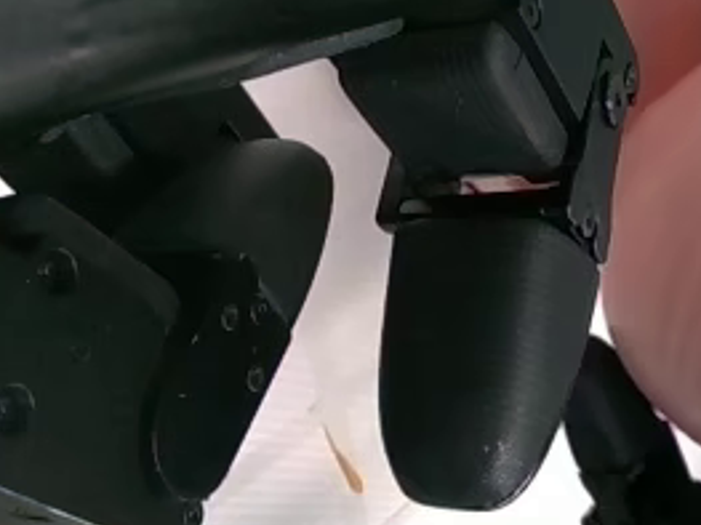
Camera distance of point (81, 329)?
0.092 metres
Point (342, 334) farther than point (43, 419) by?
0.307 metres
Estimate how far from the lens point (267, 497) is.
0.399 metres
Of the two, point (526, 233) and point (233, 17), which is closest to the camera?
point (233, 17)
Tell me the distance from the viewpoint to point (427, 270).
0.127 metres
